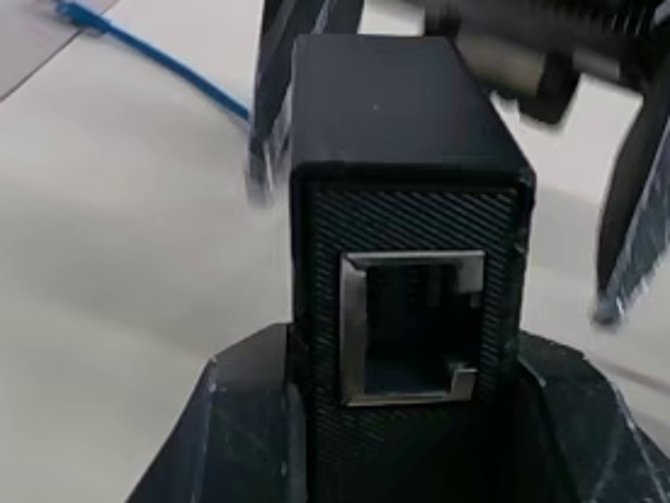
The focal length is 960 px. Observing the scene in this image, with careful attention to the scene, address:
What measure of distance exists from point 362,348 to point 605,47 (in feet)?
0.388

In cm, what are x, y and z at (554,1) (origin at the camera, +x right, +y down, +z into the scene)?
(4.0, -4.5, 17.7)

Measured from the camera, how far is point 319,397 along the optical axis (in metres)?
0.081

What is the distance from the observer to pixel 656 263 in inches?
4.97

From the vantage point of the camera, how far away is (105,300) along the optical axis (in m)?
0.318

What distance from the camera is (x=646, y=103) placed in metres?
0.163

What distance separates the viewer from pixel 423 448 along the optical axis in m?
0.083

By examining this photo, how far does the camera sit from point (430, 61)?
10.1 centimetres

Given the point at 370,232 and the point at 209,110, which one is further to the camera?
the point at 209,110

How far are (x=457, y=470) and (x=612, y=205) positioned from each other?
0.069 meters

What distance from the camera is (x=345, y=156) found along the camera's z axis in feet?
0.255

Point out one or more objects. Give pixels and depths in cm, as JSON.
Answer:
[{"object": "small black box", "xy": [404, 244], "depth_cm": 7.9}]

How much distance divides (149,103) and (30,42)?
6.9 cm

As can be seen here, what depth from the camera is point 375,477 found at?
0.275ft

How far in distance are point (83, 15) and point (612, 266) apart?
0.413 metres

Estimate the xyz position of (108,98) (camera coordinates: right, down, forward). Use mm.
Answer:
(-102, -68, 432)
